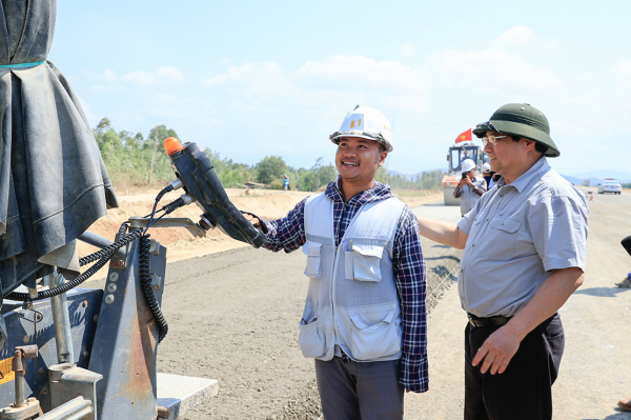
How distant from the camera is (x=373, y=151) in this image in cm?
266

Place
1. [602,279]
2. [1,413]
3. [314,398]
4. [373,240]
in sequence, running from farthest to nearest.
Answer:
[602,279], [314,398], [373,240], [1,413]

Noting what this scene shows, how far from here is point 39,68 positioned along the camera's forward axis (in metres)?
1.66

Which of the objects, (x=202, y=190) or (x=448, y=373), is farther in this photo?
(x=448, y=373)

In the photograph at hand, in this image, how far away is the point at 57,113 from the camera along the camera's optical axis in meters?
1.69

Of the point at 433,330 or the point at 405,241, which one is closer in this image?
the point at 405,241

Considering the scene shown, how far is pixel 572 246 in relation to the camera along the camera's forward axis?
98.2 inches

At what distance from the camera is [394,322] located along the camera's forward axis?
2479 mm

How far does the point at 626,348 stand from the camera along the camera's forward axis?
18.5 ft

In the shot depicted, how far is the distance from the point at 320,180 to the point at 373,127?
44494 mm

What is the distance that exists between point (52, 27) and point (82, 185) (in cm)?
53

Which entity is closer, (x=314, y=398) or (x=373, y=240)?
(x=373, y=240)

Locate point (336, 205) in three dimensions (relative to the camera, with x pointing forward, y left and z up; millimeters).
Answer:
(2725, -110, 23)

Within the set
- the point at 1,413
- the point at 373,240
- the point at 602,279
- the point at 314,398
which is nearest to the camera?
the point at 1,413

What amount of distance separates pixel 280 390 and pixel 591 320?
14.9 feet

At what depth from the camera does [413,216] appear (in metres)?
2.71

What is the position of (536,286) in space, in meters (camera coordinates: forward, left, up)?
(2.66, -1.17, -0.40)

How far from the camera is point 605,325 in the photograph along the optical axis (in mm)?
6426

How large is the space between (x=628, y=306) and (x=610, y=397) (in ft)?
10.9

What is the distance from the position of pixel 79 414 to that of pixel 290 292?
6.16m

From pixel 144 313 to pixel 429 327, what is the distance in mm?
4986

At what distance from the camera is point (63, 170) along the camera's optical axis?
1.67m

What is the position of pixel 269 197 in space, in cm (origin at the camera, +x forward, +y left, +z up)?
(2406, 218, 60)
